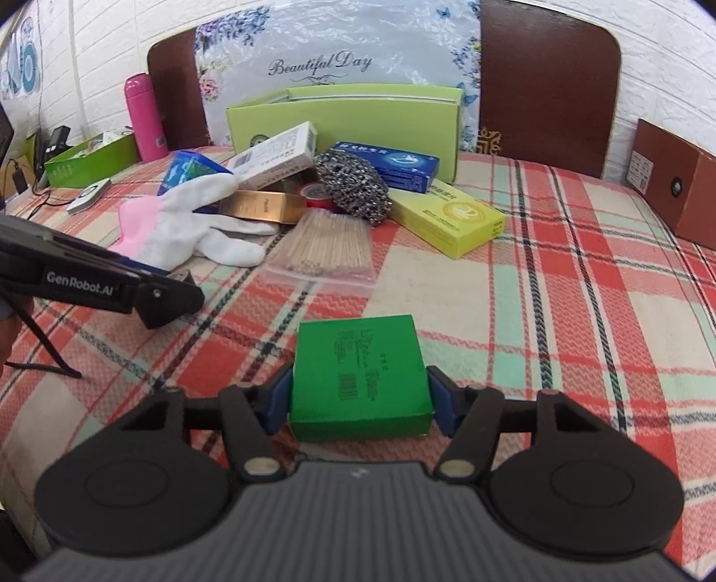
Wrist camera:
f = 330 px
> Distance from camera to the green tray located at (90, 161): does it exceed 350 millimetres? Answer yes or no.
Yes
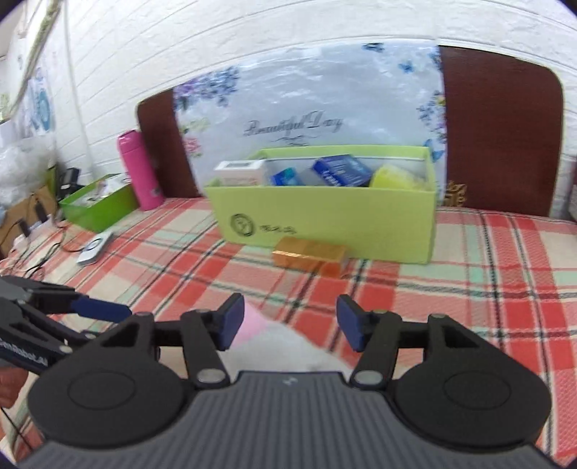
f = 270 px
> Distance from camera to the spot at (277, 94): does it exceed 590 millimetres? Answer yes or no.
No
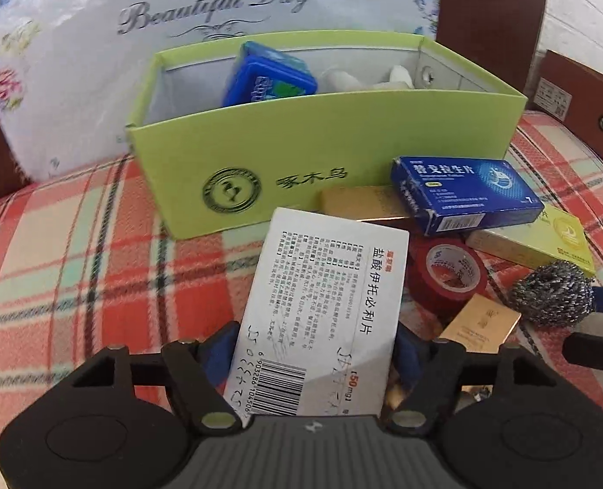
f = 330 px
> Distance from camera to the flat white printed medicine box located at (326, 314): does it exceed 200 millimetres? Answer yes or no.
No
